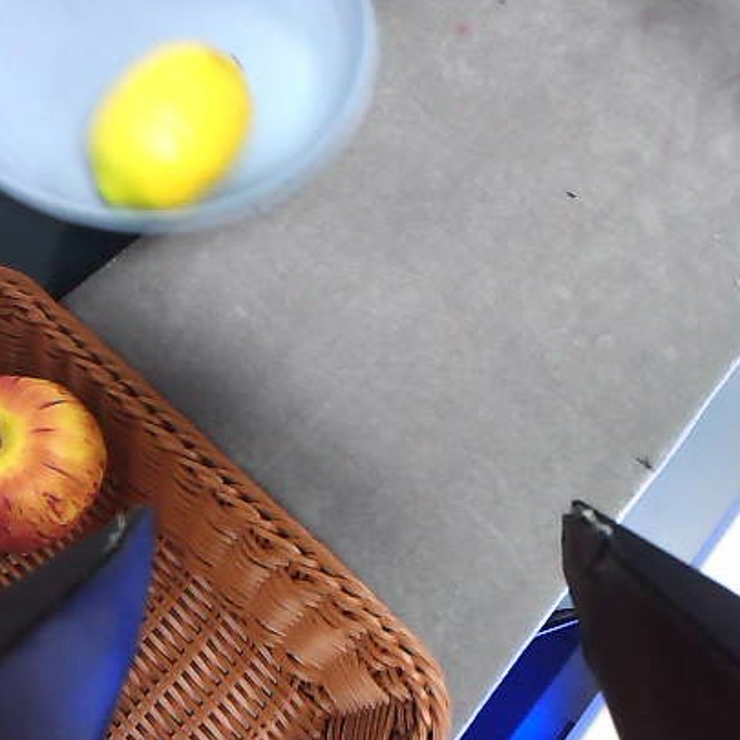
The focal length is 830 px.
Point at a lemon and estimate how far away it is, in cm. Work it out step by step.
Location: (170, 125)
Edge pixels: (92, 125), (249, 125)
Size in pixels = 249 − 92 = 157 px
Physical size ≈ 7.6 cm
Distance = focal length × physical size / size in pixels = 830 × 7.6 / 157 = 40.2 cm
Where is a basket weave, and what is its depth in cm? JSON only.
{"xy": [280, 684], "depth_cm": 36.2}
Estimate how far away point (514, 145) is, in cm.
49.7
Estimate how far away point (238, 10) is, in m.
0.461
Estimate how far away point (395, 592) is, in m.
0.388
